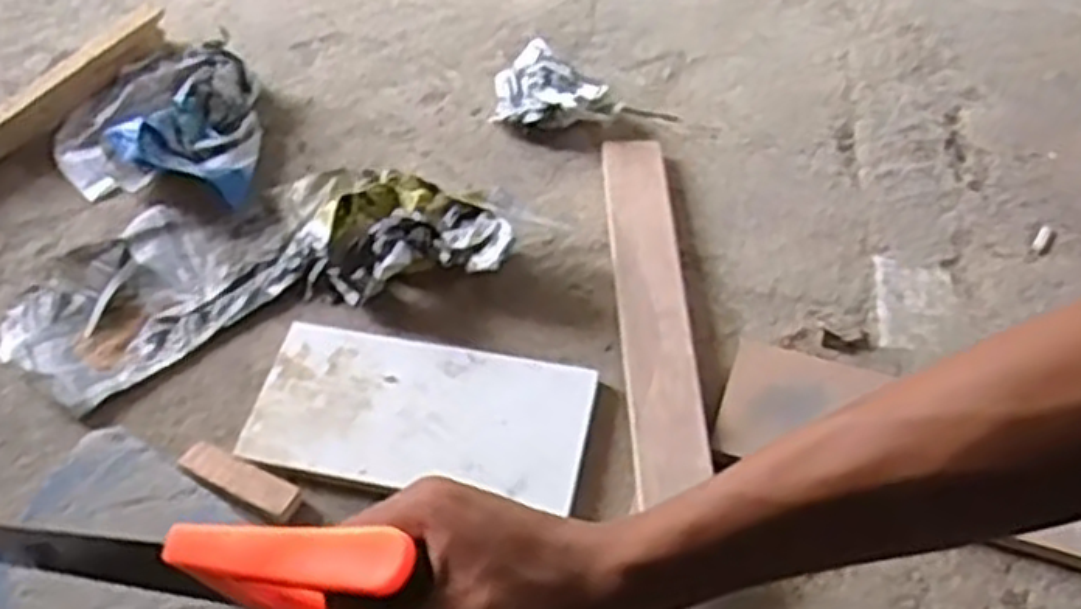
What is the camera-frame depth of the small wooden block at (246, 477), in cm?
79.7
